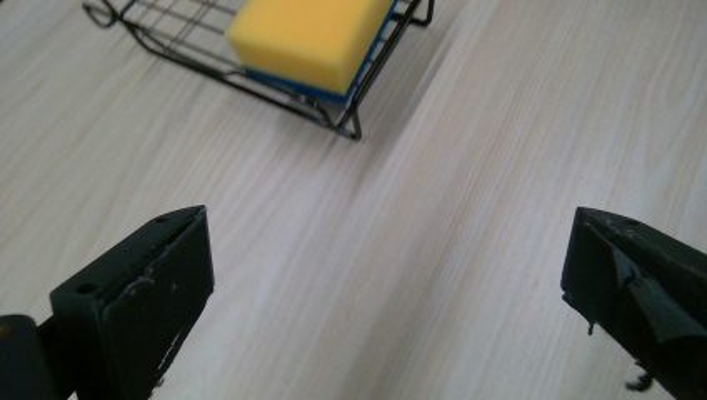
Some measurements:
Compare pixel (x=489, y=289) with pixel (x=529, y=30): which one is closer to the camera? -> pixel (x=489, y=289)
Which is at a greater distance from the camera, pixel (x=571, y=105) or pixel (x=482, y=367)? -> pixel (x=571, y=105)
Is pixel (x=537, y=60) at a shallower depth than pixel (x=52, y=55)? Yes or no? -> yes
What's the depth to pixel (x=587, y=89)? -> approx. 23.0 cm
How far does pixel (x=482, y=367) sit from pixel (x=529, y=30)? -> approx. 22.3 cm
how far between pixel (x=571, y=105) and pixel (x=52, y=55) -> approx. 40.0 cm
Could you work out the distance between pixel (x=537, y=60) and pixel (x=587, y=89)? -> approx. 3.7 cm
